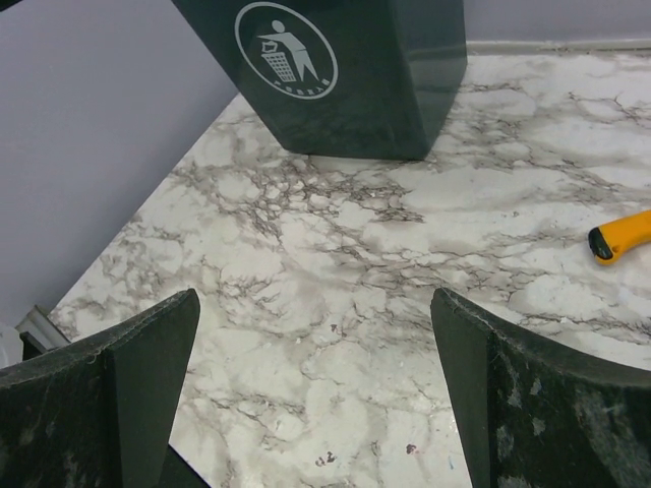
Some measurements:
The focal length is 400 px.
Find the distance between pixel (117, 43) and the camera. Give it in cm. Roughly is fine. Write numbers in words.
Seventy centimetres.

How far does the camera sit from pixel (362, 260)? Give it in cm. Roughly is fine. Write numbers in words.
Fifty centimetres.

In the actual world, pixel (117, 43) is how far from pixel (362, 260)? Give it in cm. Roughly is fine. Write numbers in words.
Sixty centimetres.

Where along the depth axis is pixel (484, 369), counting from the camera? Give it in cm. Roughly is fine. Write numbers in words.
Ten centimetres.

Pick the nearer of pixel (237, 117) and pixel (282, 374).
Pixel (282, 374).

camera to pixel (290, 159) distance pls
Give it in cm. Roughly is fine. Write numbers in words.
Sixty-seven centimetres.

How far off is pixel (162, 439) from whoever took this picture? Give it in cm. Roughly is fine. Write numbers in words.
Twelve centimetres.

